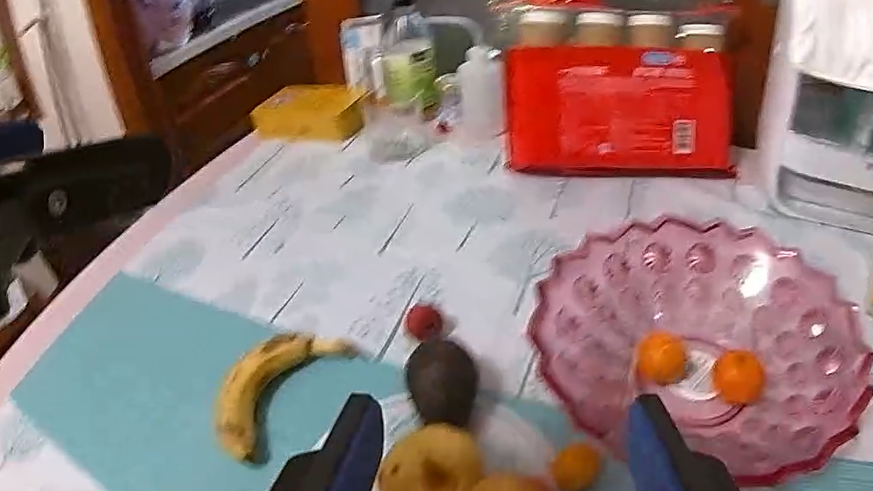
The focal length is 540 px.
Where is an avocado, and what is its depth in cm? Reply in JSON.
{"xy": [440, 371], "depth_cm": 38.6}
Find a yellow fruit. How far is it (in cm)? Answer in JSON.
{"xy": [430, 466], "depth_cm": 32.3}
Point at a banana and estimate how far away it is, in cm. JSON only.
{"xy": [235, 411], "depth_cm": 38.1}
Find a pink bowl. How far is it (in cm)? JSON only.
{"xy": [713, 284], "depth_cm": 47.4}
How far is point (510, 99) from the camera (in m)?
0.636
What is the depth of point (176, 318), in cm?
49.9
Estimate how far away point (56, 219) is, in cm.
8.3
